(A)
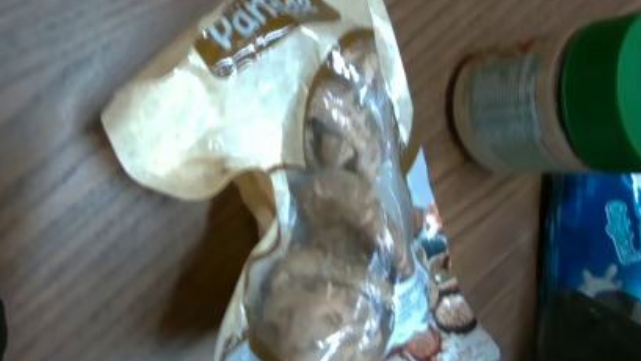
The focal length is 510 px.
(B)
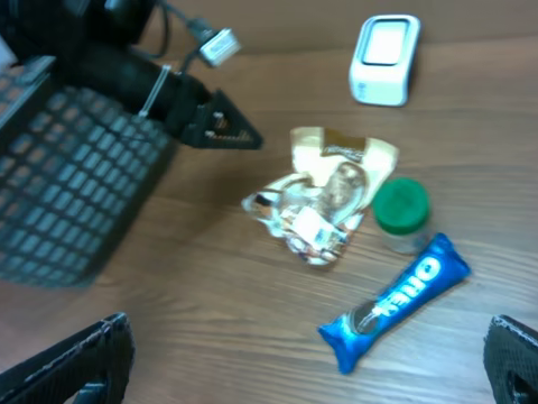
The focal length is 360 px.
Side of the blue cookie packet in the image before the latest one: right.
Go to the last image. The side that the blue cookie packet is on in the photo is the right.
